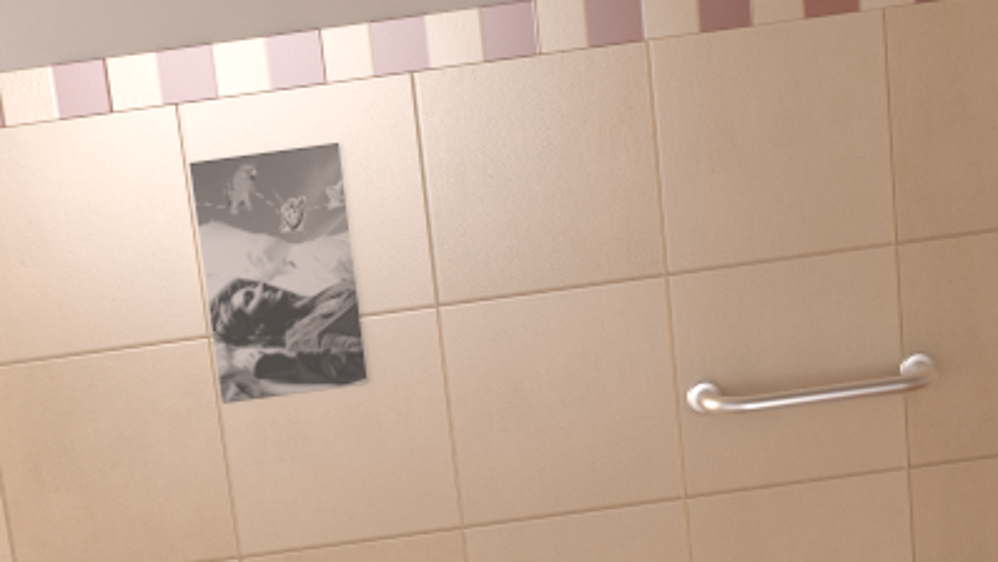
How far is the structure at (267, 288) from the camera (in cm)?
255.9
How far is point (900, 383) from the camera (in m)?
2.552
